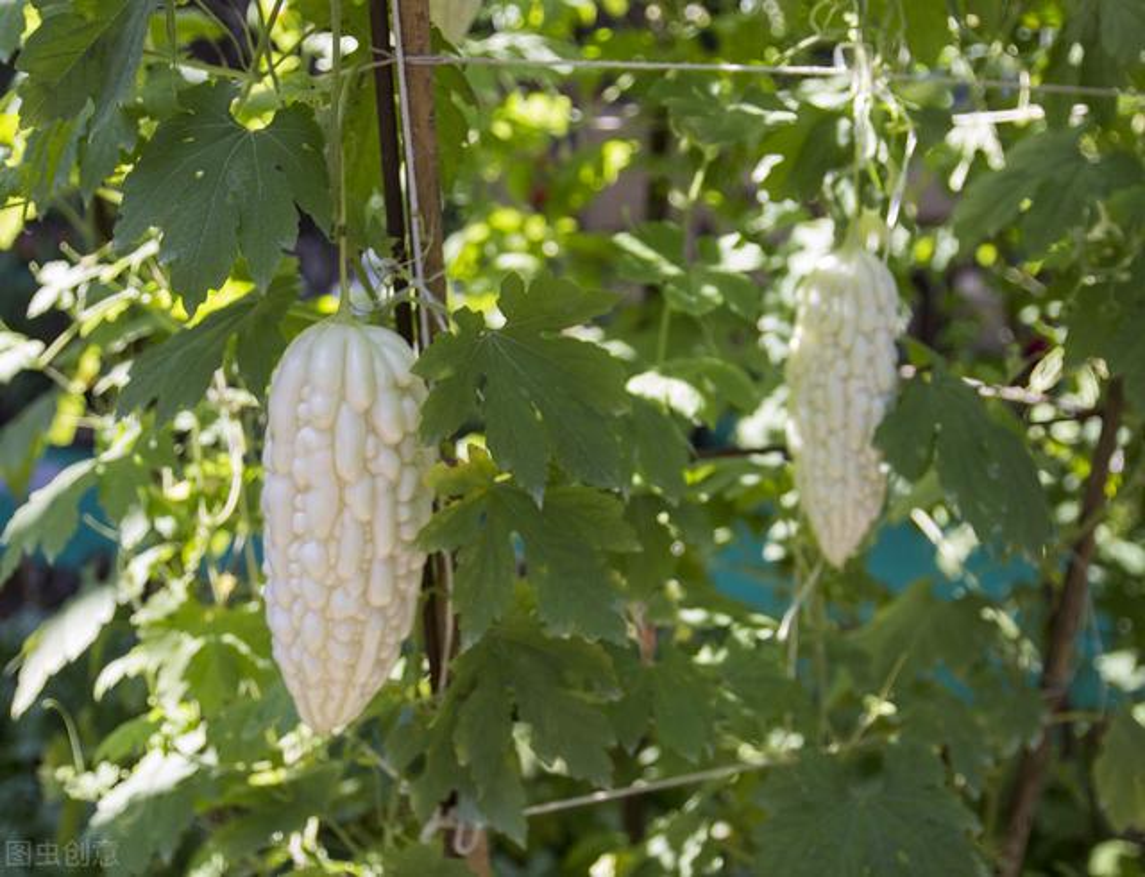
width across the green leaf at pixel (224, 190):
10.0 cm
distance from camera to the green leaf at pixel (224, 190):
99.3 cm
